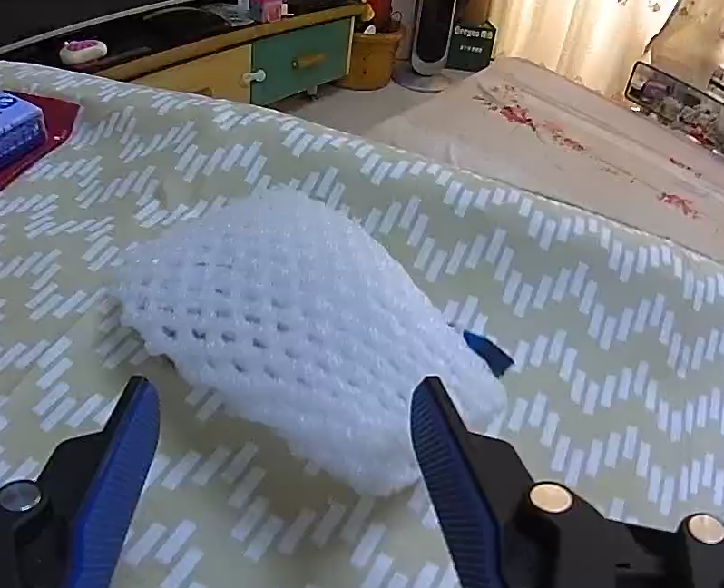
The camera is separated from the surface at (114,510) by 0.08 m.
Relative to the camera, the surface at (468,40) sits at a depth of 2.31 m.
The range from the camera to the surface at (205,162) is 0.26 m.
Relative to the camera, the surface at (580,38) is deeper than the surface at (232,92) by 0.74 m.
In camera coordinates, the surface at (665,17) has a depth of 2.01 m.
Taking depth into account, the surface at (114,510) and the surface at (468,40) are 2.57 m apart.
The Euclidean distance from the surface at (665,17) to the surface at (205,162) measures 2.55 m.
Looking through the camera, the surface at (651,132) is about 1.87 m away.
